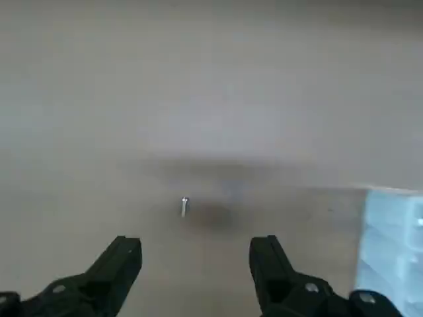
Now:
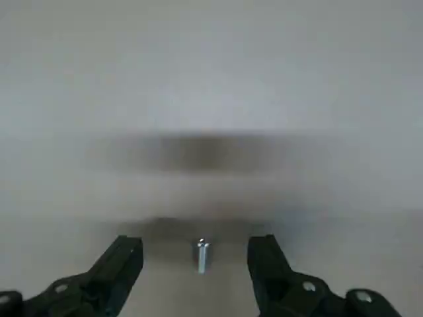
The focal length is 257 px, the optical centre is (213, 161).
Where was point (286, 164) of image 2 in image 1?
[231, 157]
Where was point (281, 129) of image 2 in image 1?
[229, 138]
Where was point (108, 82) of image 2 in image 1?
[139, 109]
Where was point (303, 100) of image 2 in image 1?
[240, 124]
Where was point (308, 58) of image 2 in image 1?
[244, 102]
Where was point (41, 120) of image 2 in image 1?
[102, 128]
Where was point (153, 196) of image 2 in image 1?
[159, 171]
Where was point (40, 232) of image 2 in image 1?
[96, 188]
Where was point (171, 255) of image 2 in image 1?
[167, 204]
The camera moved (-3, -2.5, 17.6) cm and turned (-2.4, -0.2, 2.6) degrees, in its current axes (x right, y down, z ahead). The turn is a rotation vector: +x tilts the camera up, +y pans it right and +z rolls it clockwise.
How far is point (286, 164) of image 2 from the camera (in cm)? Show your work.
Same point in image 1: (231, 157)
Lens distortion: small
Corrected for the turn = (231, 157) rotated by (2.4, 0.2, -2.6) degrees = (231, 145)
Disparity in x = 231 - 286 = -55 px
Pixels from centre = 231 - 213 = 18 px
Depth = (focal length × move right - pixels from centre × move ahead) / disparity = (257 × (-3) - 18 × 17.6) / (-55) = (-771 - 316.8) / (-55) = -1087.8 / (-55) = 19.8 cm
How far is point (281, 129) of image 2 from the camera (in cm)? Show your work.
Same point in image 1: (229, 138)
Lens distortion: small
Corrected for the turn = (229, 138) rotated by (2.4, 0.2, -2.6) degrees = (229, 126)
Disparity in x = 229 - 281 = -52 px
Pixels from centre = 229 - 213 = 16 px
Depth = (focal length × move right - pixels from centre × move ahead) / disparity = (257 × (-3) - 16 × 17.6) / (-52) = (-771 - 281.6) / (-52) = -1052.6 / (-52) = 20.2 cm
